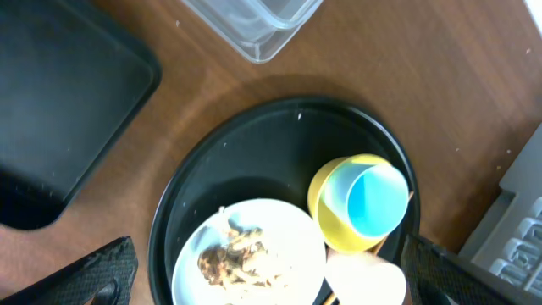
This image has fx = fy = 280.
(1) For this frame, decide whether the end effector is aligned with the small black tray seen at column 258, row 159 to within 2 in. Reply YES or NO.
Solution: NO
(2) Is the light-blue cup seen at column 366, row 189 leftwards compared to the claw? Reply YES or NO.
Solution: NO
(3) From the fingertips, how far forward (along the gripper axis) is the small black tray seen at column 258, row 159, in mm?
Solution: 218
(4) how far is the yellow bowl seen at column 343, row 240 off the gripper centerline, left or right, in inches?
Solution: 3.3 right
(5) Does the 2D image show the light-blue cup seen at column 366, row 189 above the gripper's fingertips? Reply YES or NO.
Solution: YES
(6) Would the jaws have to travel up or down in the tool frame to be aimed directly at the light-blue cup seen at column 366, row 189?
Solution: down
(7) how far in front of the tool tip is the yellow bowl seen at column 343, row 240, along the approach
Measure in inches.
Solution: 7.0
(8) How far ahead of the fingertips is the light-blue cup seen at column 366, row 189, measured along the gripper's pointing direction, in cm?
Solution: 21.1
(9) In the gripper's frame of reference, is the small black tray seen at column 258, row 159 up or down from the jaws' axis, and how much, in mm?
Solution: 77 down
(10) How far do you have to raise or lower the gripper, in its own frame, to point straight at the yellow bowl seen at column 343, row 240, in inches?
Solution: 6.5 down
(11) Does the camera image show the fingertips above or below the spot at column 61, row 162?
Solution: below
